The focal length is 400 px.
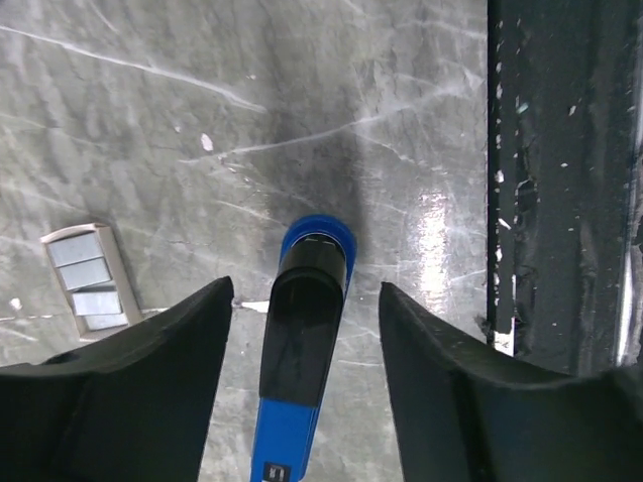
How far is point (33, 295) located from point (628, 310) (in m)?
0.31

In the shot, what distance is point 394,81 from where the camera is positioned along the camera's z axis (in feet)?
0.59

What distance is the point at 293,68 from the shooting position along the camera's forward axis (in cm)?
18.2

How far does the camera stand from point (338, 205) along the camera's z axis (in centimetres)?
19.5

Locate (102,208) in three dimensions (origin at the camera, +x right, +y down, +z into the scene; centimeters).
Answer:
(-11.3, -1.7, 20.2)

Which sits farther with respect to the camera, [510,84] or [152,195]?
[152,195]

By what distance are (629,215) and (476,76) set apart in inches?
3.89

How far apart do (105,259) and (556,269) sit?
8.86 inches

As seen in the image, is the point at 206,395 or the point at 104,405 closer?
the point at 104,405

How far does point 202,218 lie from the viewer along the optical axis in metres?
0.20

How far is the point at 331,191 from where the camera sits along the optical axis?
0.19 m

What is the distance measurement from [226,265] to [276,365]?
0.07m

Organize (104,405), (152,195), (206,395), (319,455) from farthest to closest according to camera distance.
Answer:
(319,455) → (152,195) → (206,395) → (104,405)

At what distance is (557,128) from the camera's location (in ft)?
0.59

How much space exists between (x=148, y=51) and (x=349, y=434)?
22.5 cm

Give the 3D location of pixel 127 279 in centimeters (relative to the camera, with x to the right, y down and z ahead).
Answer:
(-10.3, 2.1, 20.9)

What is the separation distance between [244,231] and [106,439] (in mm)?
141

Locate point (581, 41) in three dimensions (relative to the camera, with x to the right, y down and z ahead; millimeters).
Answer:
(114, -87, 172)

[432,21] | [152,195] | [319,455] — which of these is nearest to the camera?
[432,21]

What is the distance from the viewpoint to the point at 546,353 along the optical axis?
205mm

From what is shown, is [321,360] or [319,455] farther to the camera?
[319,455]

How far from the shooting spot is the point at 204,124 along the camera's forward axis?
0.623 ft

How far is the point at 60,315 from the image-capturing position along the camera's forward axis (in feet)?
0.71
